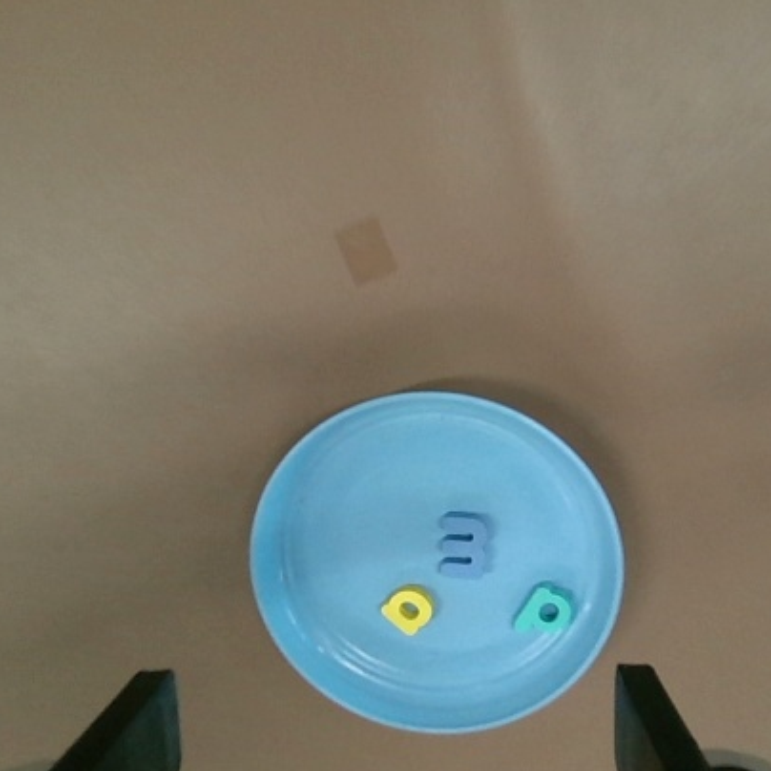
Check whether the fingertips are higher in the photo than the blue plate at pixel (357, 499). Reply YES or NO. NO.
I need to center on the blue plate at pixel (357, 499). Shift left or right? Left, judging by the image.
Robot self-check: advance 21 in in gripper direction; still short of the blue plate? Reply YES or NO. NO
